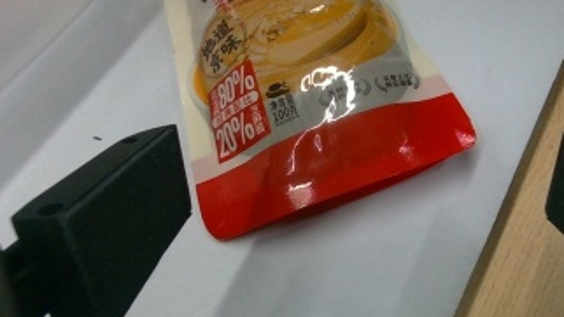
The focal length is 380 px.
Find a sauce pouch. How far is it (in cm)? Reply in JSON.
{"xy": [312, 90], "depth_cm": 12.0}
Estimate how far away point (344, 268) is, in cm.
11.6
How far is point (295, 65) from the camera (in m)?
0.125
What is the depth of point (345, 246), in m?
0.119
